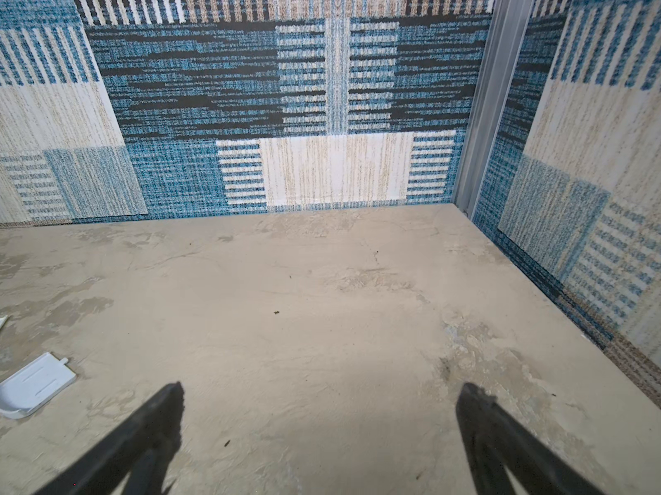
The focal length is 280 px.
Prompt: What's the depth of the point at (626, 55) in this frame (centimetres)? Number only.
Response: 26.2

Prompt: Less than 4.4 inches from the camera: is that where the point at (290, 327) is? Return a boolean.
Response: False

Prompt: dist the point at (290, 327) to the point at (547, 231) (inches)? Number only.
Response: 13.2

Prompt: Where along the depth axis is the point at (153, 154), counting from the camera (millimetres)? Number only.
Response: 441

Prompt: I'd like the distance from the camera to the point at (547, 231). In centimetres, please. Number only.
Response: 35.8

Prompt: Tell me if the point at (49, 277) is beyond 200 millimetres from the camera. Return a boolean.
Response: True

